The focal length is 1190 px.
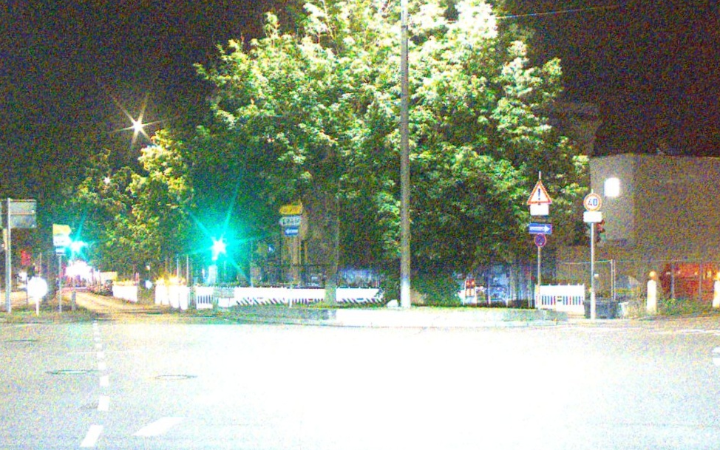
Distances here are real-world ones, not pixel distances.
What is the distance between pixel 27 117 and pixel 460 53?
2518 cm

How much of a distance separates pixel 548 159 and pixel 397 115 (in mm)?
7083

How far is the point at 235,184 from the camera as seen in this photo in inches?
2271

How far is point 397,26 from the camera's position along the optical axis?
4412 centimetres

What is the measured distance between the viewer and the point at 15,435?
11.2 metres

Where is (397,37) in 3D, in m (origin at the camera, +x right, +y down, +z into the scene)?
(1.32, -6.44, 43.39)

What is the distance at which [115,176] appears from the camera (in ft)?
193

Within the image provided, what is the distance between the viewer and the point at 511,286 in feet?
189

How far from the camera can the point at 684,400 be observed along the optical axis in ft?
47.2

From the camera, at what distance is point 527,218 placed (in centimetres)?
4354

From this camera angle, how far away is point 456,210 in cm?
4534

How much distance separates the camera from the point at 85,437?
11077 millimetres

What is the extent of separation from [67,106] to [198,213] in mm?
8459

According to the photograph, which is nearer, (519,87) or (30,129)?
(519,87)

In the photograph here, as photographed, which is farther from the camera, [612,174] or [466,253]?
[612,174]

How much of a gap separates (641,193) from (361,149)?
3991cm

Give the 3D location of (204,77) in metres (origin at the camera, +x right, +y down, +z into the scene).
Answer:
(-5.57, -5.02, 42.81)

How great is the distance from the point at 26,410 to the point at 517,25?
121ft

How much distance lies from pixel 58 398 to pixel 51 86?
46536 mm

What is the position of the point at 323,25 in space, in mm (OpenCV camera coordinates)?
(-1284, -6554, 41475)

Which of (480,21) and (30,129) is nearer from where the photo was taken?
(480,21)

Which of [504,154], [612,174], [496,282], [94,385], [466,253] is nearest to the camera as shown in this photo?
[94,385]

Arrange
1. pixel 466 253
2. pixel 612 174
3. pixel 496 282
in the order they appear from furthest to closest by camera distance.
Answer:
pixel 612 174 → pixel 496 282 → pixel 466 253
